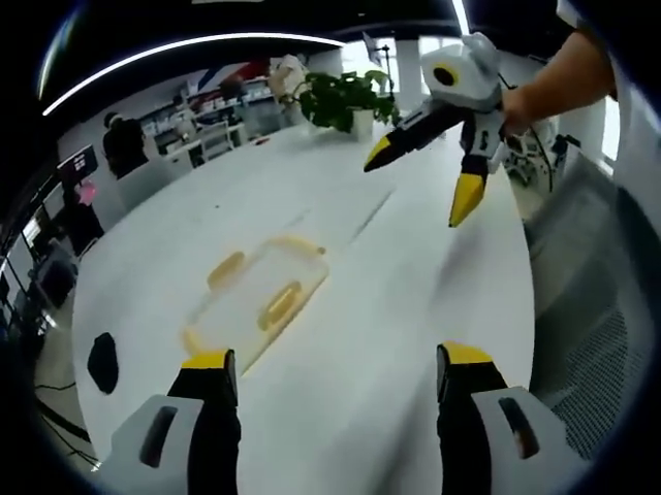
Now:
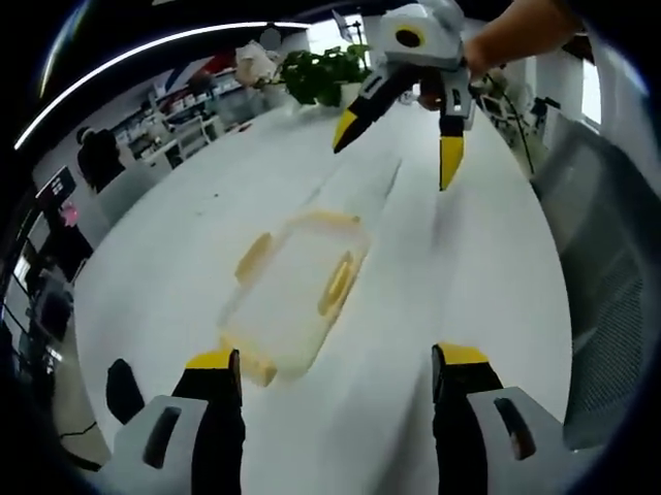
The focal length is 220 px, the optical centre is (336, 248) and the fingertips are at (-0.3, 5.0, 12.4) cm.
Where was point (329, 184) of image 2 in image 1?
[314, 211]
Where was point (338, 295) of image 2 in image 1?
[281, 315]
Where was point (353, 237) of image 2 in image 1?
[315, 266]
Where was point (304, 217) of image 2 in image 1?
[281, 239]
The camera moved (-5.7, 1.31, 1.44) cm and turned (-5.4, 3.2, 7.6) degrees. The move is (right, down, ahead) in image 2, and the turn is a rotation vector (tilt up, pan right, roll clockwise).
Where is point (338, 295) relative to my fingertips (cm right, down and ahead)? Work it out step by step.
Match in image 1: (281, 315)
Lens distortion: small
With the camera's turn undone = (281, 315) rotated by (5.4, -3.2, -7.6) degrees = (277, 301)
Shift in x = 277 - 338 = -61 px
Pixels from centre = 277 - 336 = -59 px
Depth = (focal length × move right - pixels from centre × move ahead) / shift = (220 × (-5.7) - (-59) × 1.44) / (-61) = (-1254 - (-84.96)) / (-61) = -1169.04 / (-61) = 19.2 cm
Right of the camera = (x - centre x) × depth / focal length = (338 - 336) × 19.2 / 220 = 0.2 cm
Down from the camera = (y - centre y) × depth / focal length = (295 - 248) × 19.2 / 220 = 4.1 cm
Offset = (right, down, depth) - fingertips = (0.2, 4.1, 19.2) - (-0.3, 5.0, 12.4) = (0.5, -0.9, 6.8) cm
Between the fingers? no
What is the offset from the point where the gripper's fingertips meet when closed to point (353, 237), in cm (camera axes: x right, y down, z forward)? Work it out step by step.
Match in image 1: (315, 266)
Lens distortion: small
With the camera's turn undone = (315, 266) rotated by (5.4, -3.2, -7.6) degrees = (304, 249)
Shift in x = 304 - 353 = -49 px
Pixels from centre = 304 - 336 = -32 px
Depth = (focal length × move right - pixels from centre × move ahead) / shift = (220 × (-5.7) - (-32) × 1.44) / (-49) = (-1254 - (-46.08)) / (-49) = -1207.92 / (-49) = 24.7 cm
Right of the camera = (x - centre x) × depth / focal length = (353 - 336) × 24.7 / 220 = 1.9 cm
Down from the camera = (y - centre y) × depth / focal length = (237 - 248) × 24.7 / 220 = -1.2 cm
Offset = (right, down, depth) - fingertips = (1.9, -1.2, 24.7) - (-0.3, 5.0, 12.4) = (2.2, -6.2, 12.3) cm
Between the fingers? no
